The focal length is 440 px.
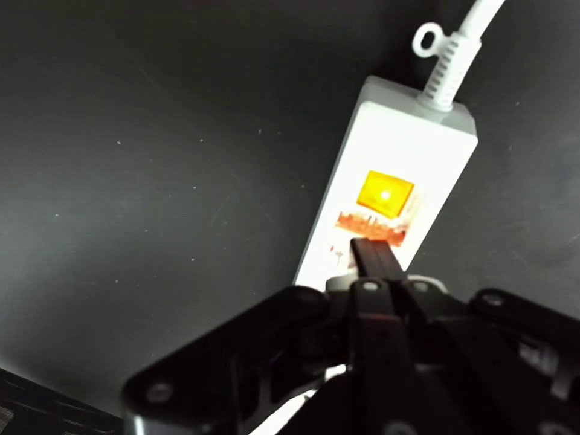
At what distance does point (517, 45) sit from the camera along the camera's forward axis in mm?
188

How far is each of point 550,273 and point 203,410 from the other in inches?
9.03

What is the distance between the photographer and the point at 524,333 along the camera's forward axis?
11.0cm

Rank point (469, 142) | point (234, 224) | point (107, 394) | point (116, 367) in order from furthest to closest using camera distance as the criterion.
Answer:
point (107, 394)
point (116, 367)
point (234, 224)
point (469, 142)

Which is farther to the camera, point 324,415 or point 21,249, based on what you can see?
point 21,249

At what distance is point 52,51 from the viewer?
0.780 feet

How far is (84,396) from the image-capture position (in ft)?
1.43

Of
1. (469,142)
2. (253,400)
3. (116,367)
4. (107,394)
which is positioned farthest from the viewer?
(107,394)

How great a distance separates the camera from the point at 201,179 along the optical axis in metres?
0.26

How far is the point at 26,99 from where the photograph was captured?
10.15 inches

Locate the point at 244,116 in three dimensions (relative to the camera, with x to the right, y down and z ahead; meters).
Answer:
(-0.024, -0.054, 0.235)

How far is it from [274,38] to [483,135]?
110 mm

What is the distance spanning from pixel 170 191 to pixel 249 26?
0.369 ft

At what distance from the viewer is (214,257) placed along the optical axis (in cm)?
29.6

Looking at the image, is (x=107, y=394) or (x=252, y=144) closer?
(x=252, y=144)

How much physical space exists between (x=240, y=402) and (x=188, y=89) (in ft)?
0.59

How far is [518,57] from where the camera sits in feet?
0.62

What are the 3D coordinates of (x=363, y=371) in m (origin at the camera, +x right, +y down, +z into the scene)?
(0.014, 0.030, 0.085)

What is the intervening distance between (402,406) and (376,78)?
158 mm

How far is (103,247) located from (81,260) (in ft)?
0.09

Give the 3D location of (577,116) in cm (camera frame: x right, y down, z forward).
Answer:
(12.9, -4.5, 19.9)

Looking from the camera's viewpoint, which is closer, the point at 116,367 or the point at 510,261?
the point at 510,261

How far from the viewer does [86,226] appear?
1.000ft
